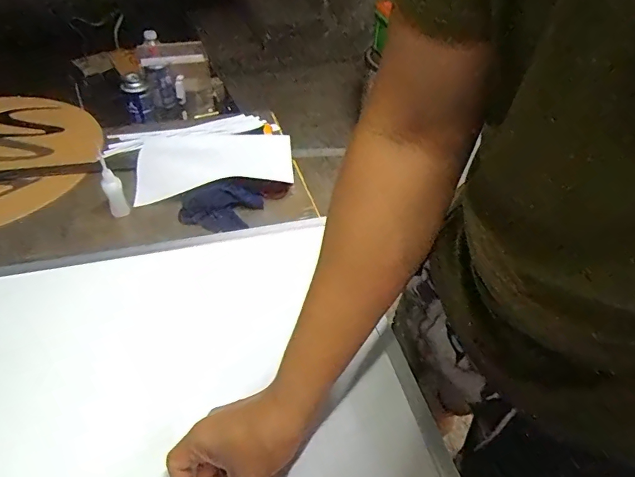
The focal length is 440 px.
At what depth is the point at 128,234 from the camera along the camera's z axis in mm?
699

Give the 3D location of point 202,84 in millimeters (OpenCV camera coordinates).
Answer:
(-311, -416, 1194)

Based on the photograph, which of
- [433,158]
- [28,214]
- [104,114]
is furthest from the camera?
[104,114]

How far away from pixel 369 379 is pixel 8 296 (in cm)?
48.4

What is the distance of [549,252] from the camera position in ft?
0.95

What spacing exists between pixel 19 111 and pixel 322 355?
87.7 centimetres

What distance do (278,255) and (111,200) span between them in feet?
0.89

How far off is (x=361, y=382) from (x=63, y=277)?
1.399 feet

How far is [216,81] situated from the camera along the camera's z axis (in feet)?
4.10

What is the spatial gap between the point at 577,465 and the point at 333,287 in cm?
30.1

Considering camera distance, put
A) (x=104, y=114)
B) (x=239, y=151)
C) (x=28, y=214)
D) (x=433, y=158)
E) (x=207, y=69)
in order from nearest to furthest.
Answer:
(x=433, y=158), (x=28, y=214), (x=239, y=151), (x=104, y=114), (x=207, y=69)

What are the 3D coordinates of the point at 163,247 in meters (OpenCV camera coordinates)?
(-0.222, 0.012, 0.638)

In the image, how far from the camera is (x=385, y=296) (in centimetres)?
36.3

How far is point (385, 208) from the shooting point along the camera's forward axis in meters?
0.35

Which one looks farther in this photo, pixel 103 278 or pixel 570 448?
pixel 103 278

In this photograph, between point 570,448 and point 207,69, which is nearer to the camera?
point 570,448

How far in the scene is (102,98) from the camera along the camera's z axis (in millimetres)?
1002

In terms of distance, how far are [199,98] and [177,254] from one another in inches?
26.91

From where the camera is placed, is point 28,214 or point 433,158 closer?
point 433,158

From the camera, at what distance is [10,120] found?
0.87 m

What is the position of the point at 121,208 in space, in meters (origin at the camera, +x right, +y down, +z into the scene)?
(-0.311, -0.047, 0.701)

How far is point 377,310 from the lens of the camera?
0.37 m

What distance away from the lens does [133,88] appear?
103.4 cm
